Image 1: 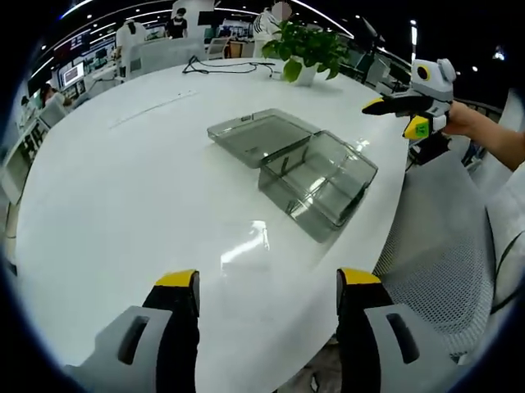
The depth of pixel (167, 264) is 149 mm.
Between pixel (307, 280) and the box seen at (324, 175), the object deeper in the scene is the box seen at (324, 175).
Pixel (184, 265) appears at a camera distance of 153 mm.
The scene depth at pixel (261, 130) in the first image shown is 281 mm.
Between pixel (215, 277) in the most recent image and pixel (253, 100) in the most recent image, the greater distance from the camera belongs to pixel (253, 100) in the most recent image.
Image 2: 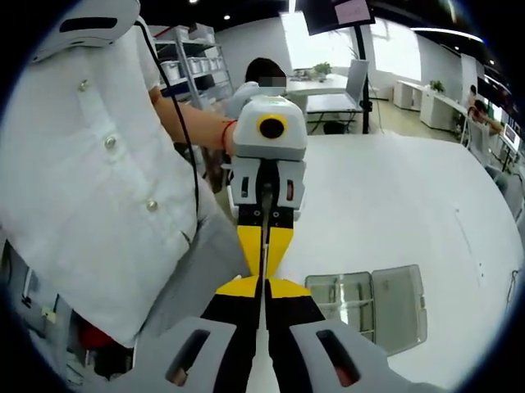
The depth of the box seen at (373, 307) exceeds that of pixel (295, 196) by 27 mm.
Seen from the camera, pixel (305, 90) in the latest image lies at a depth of 1706 mm.
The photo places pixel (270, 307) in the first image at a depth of 143 mm.
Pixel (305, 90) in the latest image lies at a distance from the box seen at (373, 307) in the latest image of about 2131 mm.
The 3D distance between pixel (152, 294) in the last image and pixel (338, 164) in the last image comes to 590 mm.
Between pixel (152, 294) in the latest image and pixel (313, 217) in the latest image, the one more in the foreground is pixel (152, 294) in the latest image.
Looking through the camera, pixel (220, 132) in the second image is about 263 mm away.
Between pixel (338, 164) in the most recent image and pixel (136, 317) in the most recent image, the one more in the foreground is pixel (136, 317) in the most recent image.
